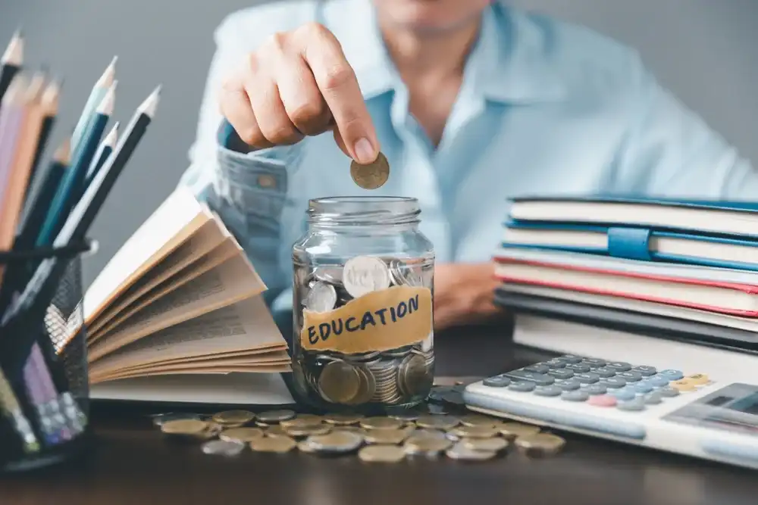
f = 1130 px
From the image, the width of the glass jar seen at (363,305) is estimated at 9 cm.
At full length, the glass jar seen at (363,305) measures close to 13 cm.
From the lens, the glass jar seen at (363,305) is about 69 cm away.
